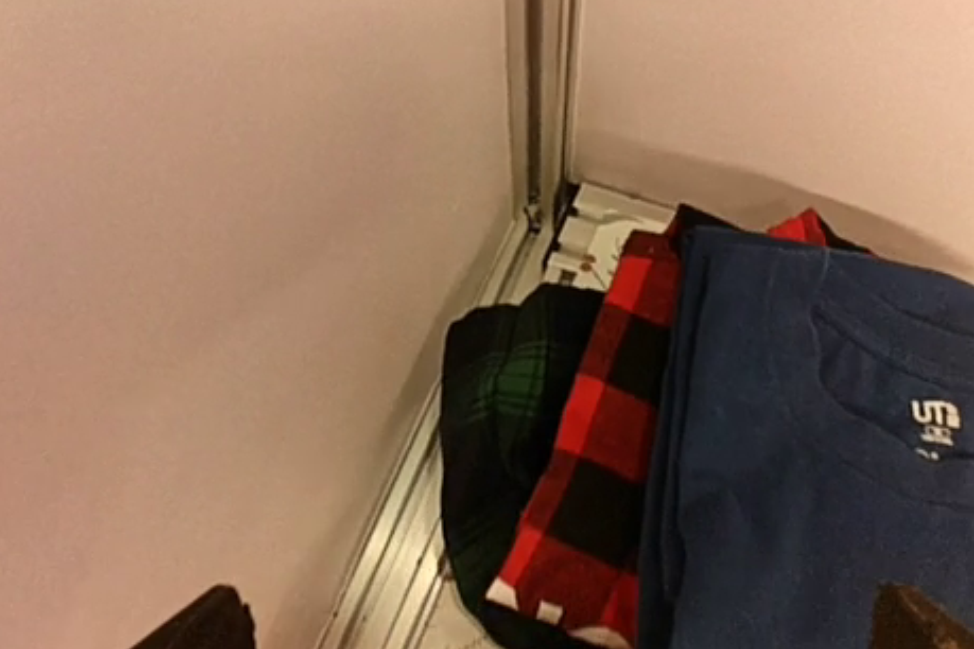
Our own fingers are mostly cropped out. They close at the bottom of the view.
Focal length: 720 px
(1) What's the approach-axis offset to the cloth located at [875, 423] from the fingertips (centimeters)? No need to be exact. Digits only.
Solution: 16
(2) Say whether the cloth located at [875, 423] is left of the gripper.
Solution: nope
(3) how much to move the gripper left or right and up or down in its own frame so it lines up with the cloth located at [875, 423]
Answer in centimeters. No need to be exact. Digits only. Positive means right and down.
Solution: [13, 9]
